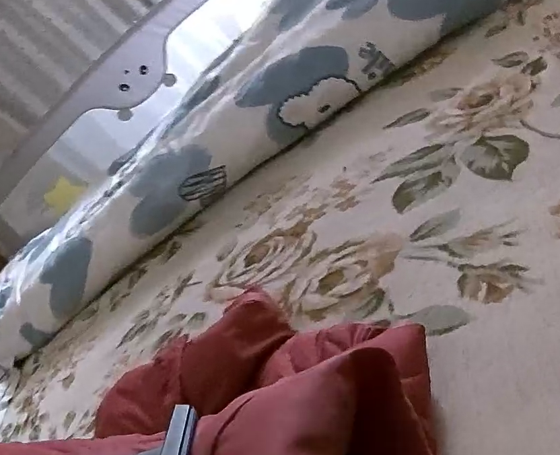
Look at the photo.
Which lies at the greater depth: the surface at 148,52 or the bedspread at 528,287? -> The surface at 148,52
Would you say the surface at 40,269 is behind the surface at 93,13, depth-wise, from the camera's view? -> No
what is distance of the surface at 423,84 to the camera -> 64.9 cm
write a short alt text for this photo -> A tilted close-up of a bed with crumpled red fabric in front and a bed rail behind.
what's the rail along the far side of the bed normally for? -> Keeping someone from falling out of bed
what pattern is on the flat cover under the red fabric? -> It has large roses in beige and brown tones with green leaves on a cream background.
